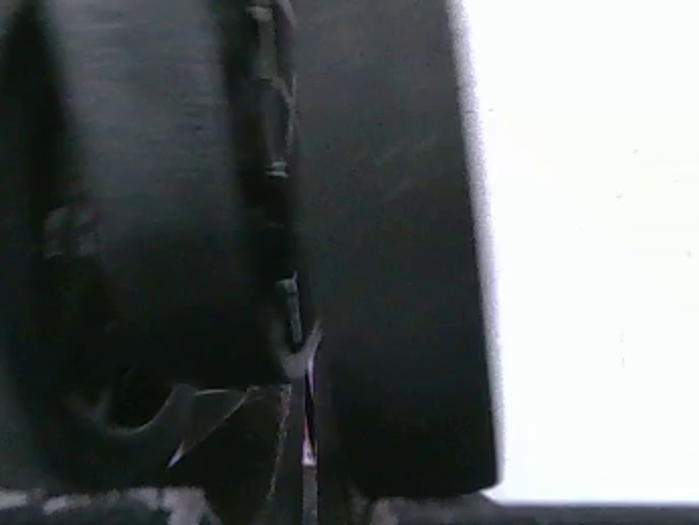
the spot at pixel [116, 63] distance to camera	2.5 inches
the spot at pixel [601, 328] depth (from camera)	11.8 inches
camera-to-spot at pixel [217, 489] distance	3.2 inches
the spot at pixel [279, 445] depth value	3.7 inches
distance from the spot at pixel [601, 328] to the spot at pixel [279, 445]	9.0 inches
